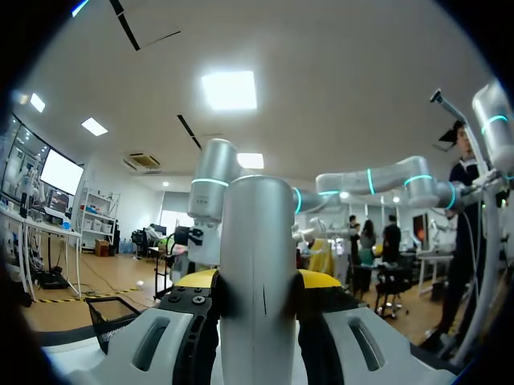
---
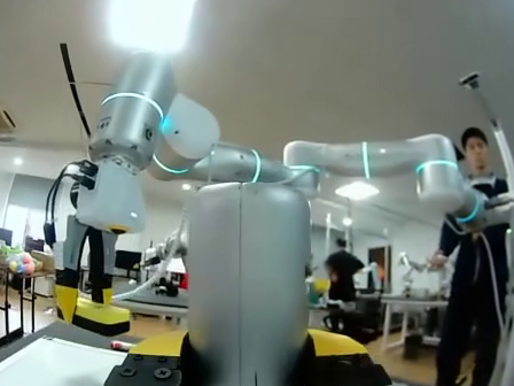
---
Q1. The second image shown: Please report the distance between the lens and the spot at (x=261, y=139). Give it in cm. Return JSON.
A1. {"result_cm": 316}

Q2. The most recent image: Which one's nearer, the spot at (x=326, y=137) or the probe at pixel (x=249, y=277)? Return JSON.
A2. {"result": "probe at pixel (x=249, y=277)"}

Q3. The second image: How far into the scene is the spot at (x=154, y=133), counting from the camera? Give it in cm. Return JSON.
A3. {"result_cm": 30}

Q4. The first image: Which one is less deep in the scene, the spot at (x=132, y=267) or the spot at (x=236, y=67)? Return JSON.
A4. {"result": "spot at (x=236, y=67)"}

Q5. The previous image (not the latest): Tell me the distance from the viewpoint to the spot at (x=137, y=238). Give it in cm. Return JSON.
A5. {"result_cm": 385}

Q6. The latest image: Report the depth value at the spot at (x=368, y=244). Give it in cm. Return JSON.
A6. {"result_cm": 472}

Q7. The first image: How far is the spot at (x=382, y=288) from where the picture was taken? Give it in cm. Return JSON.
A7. {"result_cm": 154}

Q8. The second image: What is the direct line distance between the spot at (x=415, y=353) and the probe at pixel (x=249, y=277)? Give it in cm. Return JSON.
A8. {"result_cm": 330}

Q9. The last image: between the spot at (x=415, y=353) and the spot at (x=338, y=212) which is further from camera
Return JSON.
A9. {"result": "spot at (x=338, y=212)"}

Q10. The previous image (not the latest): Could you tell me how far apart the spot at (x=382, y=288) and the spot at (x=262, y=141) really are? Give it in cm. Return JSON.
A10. {"result_cm": 289}

